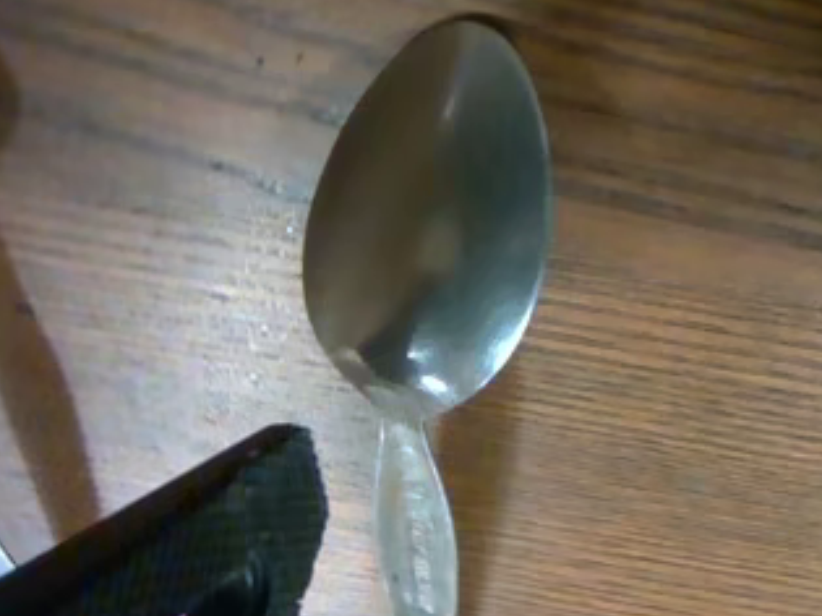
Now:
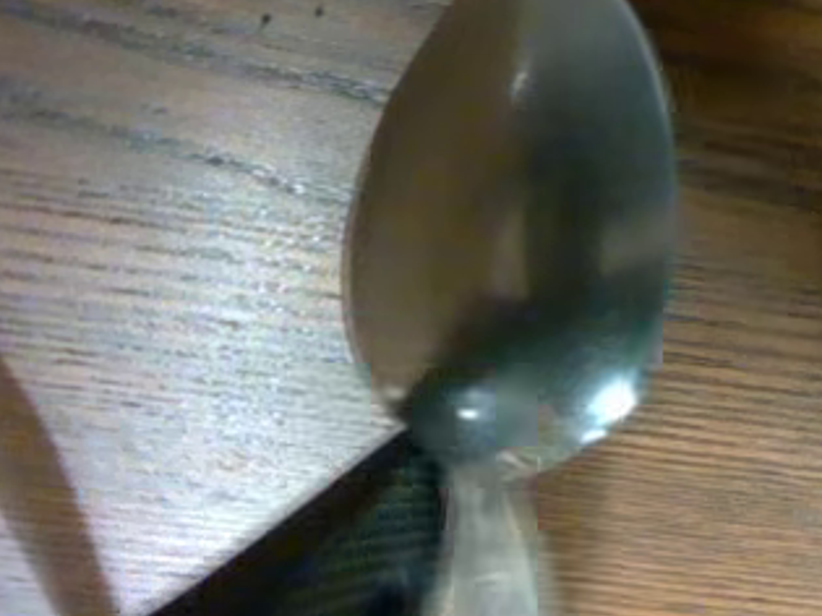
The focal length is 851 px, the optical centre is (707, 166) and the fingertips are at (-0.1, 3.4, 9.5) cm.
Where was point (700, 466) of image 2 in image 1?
[592, 433]
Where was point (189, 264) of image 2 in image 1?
[190, 248]
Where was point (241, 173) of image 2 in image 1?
[236, 177]
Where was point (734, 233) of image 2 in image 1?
[612, 237]
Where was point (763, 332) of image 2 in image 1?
[639, 319]
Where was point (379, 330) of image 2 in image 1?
[334, 300]
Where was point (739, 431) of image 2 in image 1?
[624, 404]
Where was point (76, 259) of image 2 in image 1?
[104, 241]
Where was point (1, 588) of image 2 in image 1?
[14, 524]
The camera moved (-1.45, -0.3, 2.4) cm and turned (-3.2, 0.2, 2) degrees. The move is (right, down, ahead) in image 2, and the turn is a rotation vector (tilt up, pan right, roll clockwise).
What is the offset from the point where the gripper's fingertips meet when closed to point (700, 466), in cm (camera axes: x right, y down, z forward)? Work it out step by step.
Match in image 1: (592, 433)
Lens distortion: small
Corrected for the turn = (592, 433) rotated by (3.2, -0.2, -2) degrees = (599, 386)
Parallax in x = 599 - 700 = -101 px
Pixels from centre = 599 - 707 = -108 px
Depth = (focal length * move right - pixels from centre * move ahead) / parallax = (851 * (-1.45) - (-108) * 2.4) / (-101) = (-1233.95 - (-259.2)) / (-101) = -974.75 / (-101) = 9.7 cm
Right of the camera = (x - centre x) * depth / focal length = (700 - 707) * 9.7 / 851 = -0.1 cm
Down from the camera = (y - centre y) * depth / focal length = (466 - 166) * 9.7 / 851 = 3.4 cm
From the fingertips = (right, down, depth) - fingertips = (-0.1, 3.4, 9.7) - (-0.1, 3.4, 9.5) = (0.0, 0.0, 0.2) cm
Between the fingers? yes
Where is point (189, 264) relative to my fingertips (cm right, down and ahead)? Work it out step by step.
Match in image 1: (190, 248)
Lens distortion: small
Corrected for the turn = (190, 248) rotated by (3.2, -0.2, -2) degrees = (191, 218)
Parallax in y = 218 - 264 = -46 px
Pixels from centre = 218 - 166 = 52 px
Depth = (focal length * move down - pixels from centre * move ahead) / parallax = (851 * (-0.3) - 52 * 2.4) / (-46) = (-255.3 - 124.8) / (-46) = -380.1 / (-46) = 8.3 cm
Right of the camera = (x - centre x) * depth / focal length = (189 - 707) * 8.3 / 851 = -5.1 cm
Down from the camera = (y - centre y) * depth / focal length = (264 - 166) * 8.3 / 851 = 1.0 cm
From the fingertips = (right, down, depth) - fingertips = (-5.1, 1.0, 8.3) - (-0.1, 3.4, 9.5) = (-5.0, -2.4, -1.2) cm
Between the fingers? no
